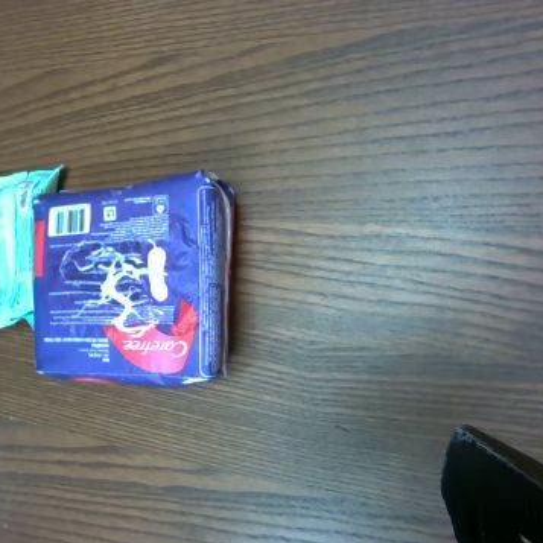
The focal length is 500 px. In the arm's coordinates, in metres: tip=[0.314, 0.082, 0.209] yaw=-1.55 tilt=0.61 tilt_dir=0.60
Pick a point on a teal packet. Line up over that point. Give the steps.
Teal packet: at (2, 195)
Where the gripper would land: (334, 352)
Offset right in the picture: about -0.243 m
Offset up in the picture: about 0.111 m
Picture right, in the arm's axes = (cos(yaw), sin(yaw)) = (cos(-1.55), sin(-1.55)) = (0.021, -1.000)
Picture up, in the arm's axes = (-sin(yaw), cos(yaw)) = (1.000, 0.021)
Move = offset right * picture right + offset up * picture up = -0.243 * (0.021, -1.000) + 0.111 * (1.000, 0.021) = (0.106, 0.245) m
New position = tip + move = (0.314, 0.082) + (0.106, 0.245) = (0.420, 0.327) m
Length of the move = sqrt(0.106^2 + 0.245^2) = 0.267 m
Already lined up (within 0.02 m)? 0.267 >= 0.02, so no
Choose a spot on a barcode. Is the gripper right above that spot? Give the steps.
Barcode: at (70, 218)
Where the gripper would land: (334, 352)
Offset right in the picture: about -0.155 m
Offset up in the picture: about 0.083 m
Picture right, in the arm's axes = (cos(yaw), sin(yaw)) = (cos(-1.55), sin(-1.55)) = (0.021, -1.000)
Picture up, in the arm's axes = (-sin(yaw), cos(yaw)) = (1.000, 0.021)
Move = offset right * picture right + offset up * picture up = -0.155 * (0.021, -1.000) + 0.083 * (1.000, 0.021) = (0.080, 0.157) m
New position = tip + move = (0.314, 0.082) + (0.080, 0.157) = (0.394, 0.239) m
Length of the move = sqrt(0.080^2 + 0.157^2) = 0.176 m
Lined up (within 0.02 m)? 0.176 >= 0.02, so no
